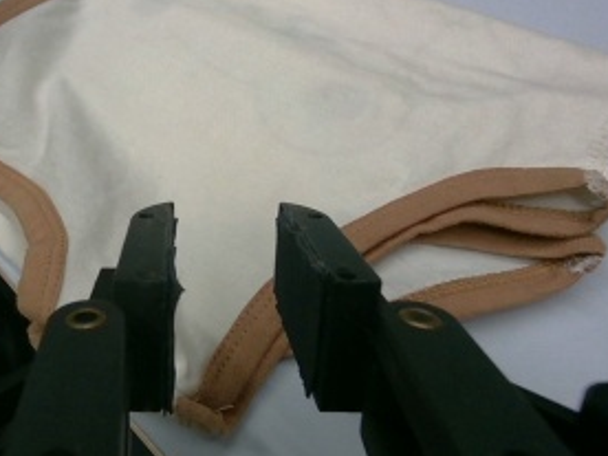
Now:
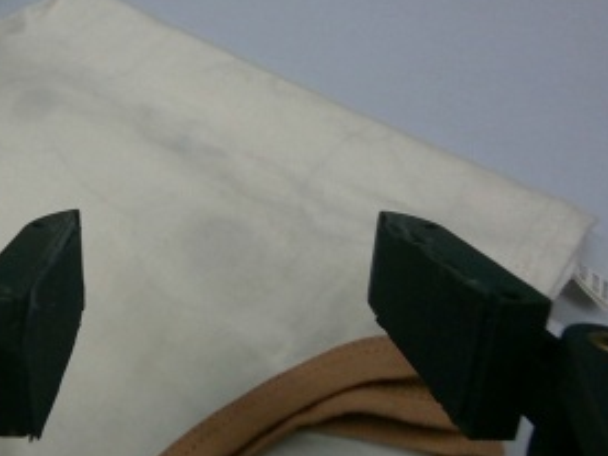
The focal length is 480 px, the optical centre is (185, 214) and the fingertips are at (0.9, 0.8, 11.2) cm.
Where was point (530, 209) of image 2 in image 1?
out of view
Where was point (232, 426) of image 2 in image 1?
[359, 235]
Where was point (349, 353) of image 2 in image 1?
[461, 180]
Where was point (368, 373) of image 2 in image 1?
[481, 193]
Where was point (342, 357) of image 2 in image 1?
[456, 184]
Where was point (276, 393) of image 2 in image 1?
[396, 211]
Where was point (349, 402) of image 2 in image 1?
[464, 214]
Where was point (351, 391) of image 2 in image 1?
[466, 206]
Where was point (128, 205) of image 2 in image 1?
[250, 78]
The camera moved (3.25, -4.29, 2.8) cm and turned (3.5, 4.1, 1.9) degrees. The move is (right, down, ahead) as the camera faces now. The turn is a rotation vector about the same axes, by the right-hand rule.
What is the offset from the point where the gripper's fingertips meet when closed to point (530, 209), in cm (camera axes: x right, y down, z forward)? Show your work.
Match in image 1: out of view, so can't triangulate
Depth by eye ≈ 16.2 cm
Right of the camera ≈ 11.8 cm
Down from the camera ≈ -0.2 cm
From the fingertips = (right, down, depth) - fingertips = (11.8, -0.2, 16.2) - (0.9, 0.8, 11.2) = (10.9, -1.0, 5.0) cm
Between the fingers? no
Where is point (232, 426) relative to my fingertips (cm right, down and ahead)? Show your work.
Match in image 1: (359, 235)
Lens distortion: small
Corrected for the turn = (359, 235) rotated by (-3.5, -4.1, -1.9) degrees = (323, 259)
Disparity in y = 259 - 426 = -167 px
Pixels from centre = 259 - 214 = 45 px
Depth = (focal length × move down - pixels from centre × move ahead) / disparity = (480 × (-4.29) - 45 × 2.8) / (-167) = (-2059.2 - 126) / (-167) = -2185.2 / (-167) = 13.1 cm
Right of the camera = (x - centre x) × depth / focal length = (232 - 185) × 13.1 / 480 = 1.3 cm
Down from the camera = (y - centre y) × depth / focal length = (426 - 214) × 13.1 / 480 = 5.8 cm
From the fingertips = (right, down, depth) - fingertips = (1.3, 5.8, 13.1) - (0.9, 0.8, 11.2) = (0.4, 5.0, 1.9) cm
Between the fingers? no
